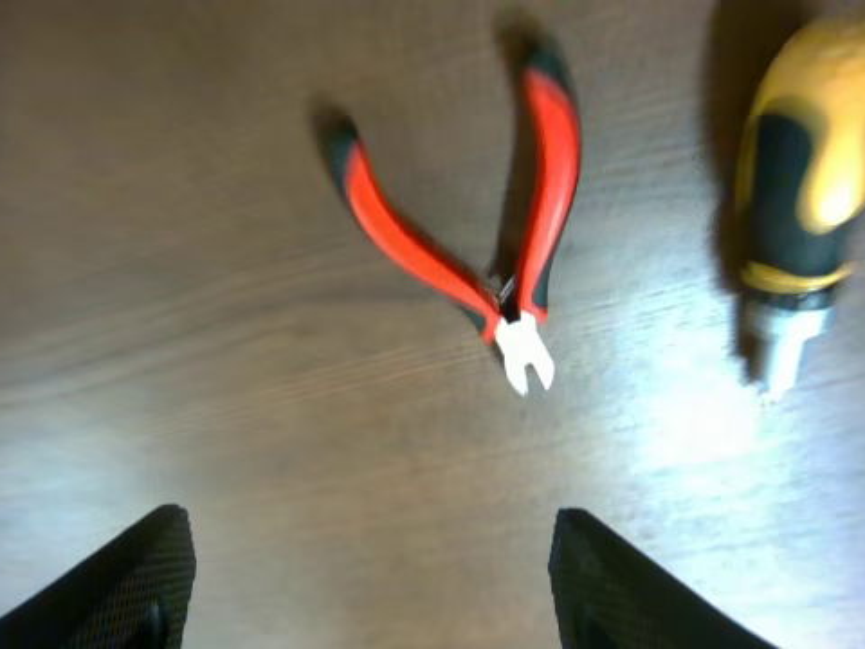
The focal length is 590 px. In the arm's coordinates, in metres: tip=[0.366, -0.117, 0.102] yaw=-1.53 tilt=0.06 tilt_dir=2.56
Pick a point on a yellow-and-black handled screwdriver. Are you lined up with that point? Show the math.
Yellow-and-black handled screwdriver: at (813, 154)
Where the gripper would land: (383, 275)
Gap right in the image ≈ 0.105 m
Gap up in the image ≈ 0.047 m
Image right, in the arm's axes = (cos(yaw), sin(yaw)) = (cos(-1.53), sin(-1.53)) = (0.041, -0.999)
Image up, in the arm's axes = (-sin(yaw), cos(yaw)) = (0.999, 0.041)
Move = gap right * image right + gap up * image up = 0.105 * (0.041, -0.999) + 0.047 * (0.999, 0.041) = (0.051, -0.103) m
Goal = tip + move = (0.366, -0.117) + (0.051, -0.103) = (0.417, -0.220) m
Distance to move = sqrt(0.051^2 + (-0.103)^2) = 0.115 m
Lined up (within 0.02 m)? 0.115 >= 0.02, so no
